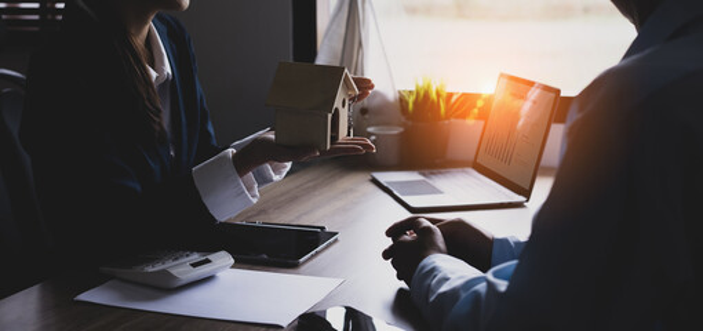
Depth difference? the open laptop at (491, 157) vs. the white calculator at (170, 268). 0.53 meters.
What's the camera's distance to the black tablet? 1.37 meters.
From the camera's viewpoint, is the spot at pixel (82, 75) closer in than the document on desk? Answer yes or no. No.
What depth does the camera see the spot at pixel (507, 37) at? 1.92 meters.
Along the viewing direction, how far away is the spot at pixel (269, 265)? 1.30 meters.
